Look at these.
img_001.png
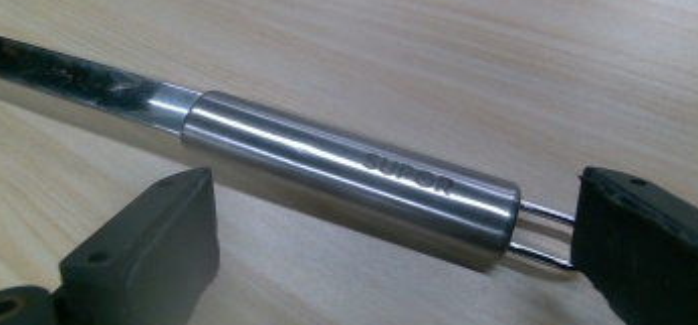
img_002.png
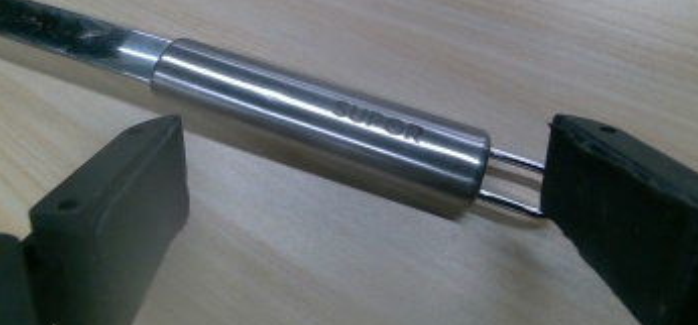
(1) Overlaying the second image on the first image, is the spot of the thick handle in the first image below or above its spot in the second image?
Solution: Below
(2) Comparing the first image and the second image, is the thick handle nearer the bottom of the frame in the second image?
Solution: No
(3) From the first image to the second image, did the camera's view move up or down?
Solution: Down
